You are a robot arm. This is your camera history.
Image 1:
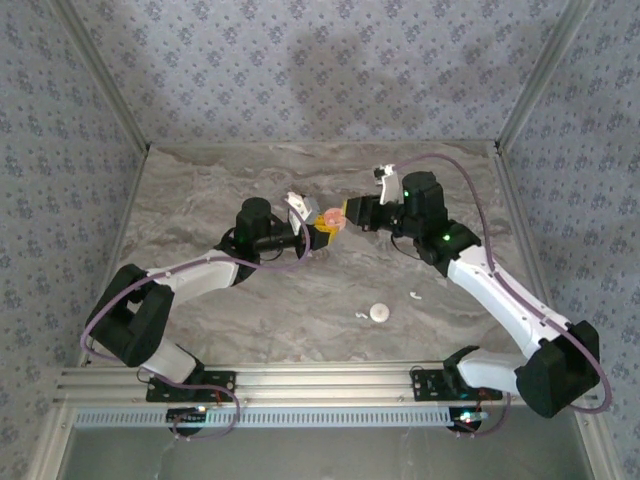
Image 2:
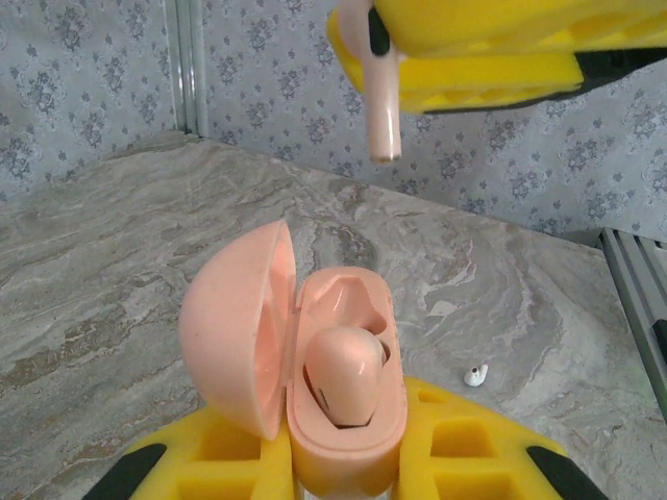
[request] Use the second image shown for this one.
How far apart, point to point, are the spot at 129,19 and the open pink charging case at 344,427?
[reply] 68.2 centimetres
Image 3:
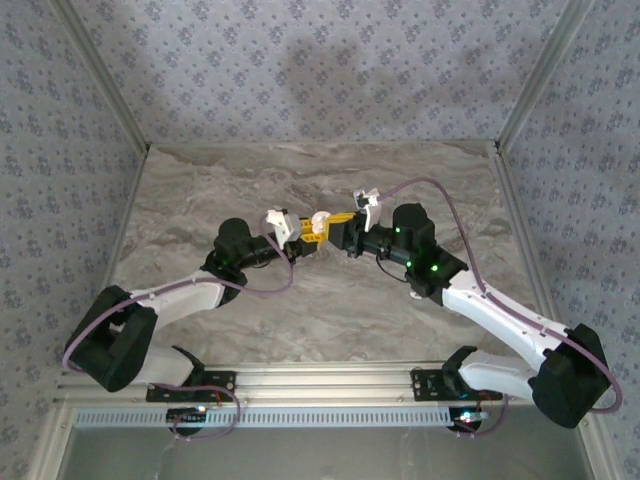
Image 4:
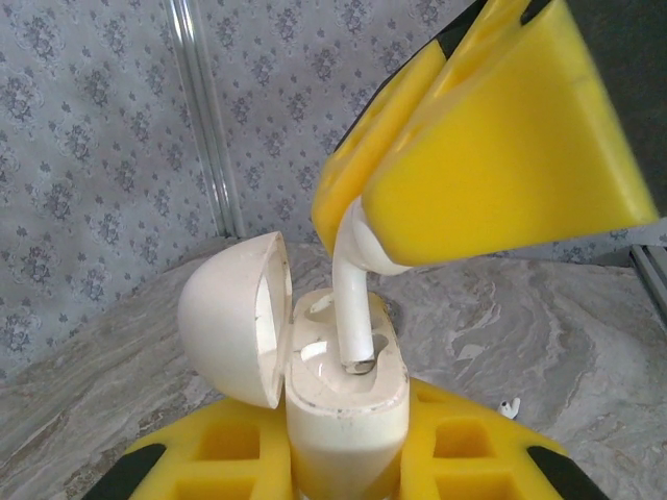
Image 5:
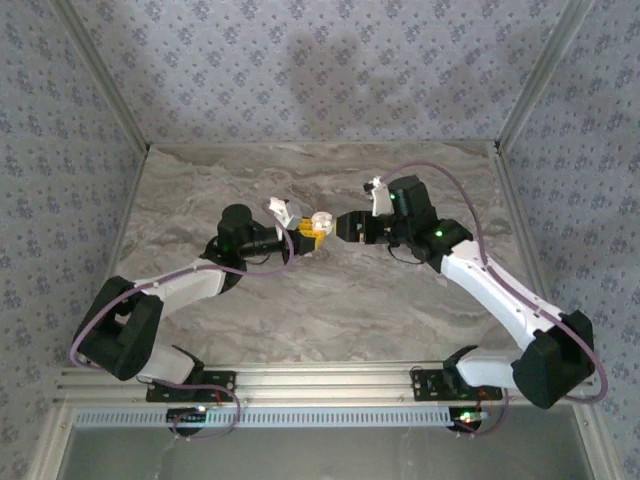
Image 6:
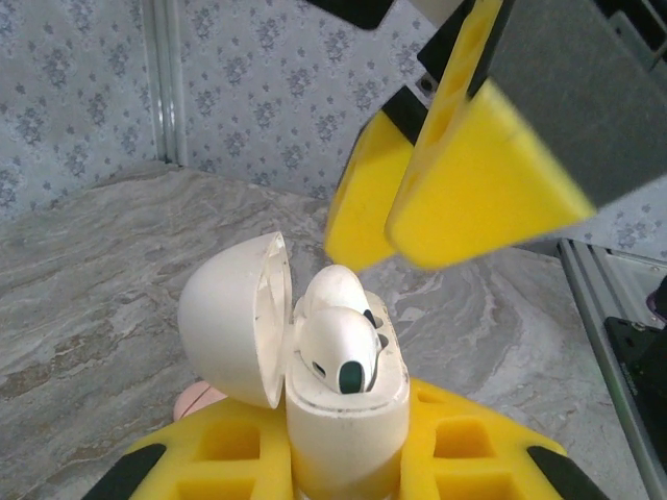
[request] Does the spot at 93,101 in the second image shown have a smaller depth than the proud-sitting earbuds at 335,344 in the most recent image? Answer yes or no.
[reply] no
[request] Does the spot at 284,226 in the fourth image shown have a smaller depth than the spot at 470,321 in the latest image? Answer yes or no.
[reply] no
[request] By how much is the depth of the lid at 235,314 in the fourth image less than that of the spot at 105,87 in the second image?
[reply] 50.6 centimetres
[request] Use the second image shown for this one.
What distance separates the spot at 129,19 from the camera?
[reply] 57.0 centimetres
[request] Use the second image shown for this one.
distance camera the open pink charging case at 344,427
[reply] 6.2 centimetres
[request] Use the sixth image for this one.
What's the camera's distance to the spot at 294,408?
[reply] 5.9 centimetres
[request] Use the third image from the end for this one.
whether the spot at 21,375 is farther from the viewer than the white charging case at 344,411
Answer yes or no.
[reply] yes
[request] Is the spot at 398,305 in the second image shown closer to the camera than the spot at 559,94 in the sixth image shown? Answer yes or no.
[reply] no
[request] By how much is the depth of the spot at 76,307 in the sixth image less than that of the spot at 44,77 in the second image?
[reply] 8.2 centimetres
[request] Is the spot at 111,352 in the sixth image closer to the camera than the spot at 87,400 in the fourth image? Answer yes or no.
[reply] yes
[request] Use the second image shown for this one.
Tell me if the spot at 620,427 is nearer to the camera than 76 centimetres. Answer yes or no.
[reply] yes
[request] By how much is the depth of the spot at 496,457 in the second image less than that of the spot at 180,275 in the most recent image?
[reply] 40.5 centimetres
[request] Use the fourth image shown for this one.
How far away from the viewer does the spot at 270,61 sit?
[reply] 67.7 centimetres
